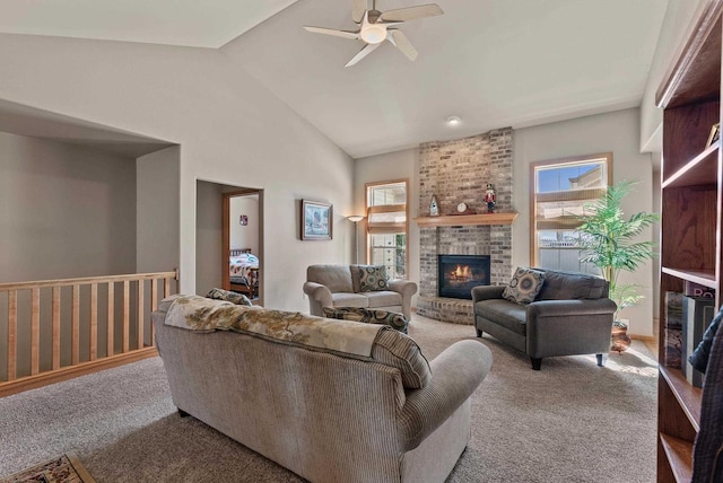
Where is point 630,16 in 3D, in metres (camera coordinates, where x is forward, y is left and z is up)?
(2.99, -2.40, 2.01)

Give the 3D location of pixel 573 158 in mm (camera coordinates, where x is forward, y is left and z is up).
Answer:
(4512, -2851, 1118)

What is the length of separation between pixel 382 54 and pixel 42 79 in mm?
3180

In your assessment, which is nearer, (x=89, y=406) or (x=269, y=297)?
(x=89, y=406)

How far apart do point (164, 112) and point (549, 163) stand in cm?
488

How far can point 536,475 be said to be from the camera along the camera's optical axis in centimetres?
173

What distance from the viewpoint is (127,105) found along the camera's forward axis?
3328 mm

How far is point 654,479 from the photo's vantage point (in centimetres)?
170

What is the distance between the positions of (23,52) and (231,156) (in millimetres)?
1983

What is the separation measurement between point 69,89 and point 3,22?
0.56 m

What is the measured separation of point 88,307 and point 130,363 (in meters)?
1.47

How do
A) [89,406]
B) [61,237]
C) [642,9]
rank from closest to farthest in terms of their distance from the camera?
[89,406] < [642,9] < [61,237]

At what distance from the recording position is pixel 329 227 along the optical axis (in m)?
5.98

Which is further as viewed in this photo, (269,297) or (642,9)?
(269,297)

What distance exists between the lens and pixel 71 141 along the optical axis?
3.84 metres

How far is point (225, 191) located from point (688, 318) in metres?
5.67

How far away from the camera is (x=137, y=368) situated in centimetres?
322

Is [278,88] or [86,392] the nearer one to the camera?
[86,392]

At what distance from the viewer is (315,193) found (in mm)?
5746

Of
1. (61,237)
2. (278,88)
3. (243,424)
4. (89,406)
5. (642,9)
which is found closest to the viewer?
(243,424)

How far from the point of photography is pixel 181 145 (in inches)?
149

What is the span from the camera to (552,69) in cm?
373

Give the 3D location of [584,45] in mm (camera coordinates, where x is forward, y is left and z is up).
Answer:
(3379, -2249, 1976)
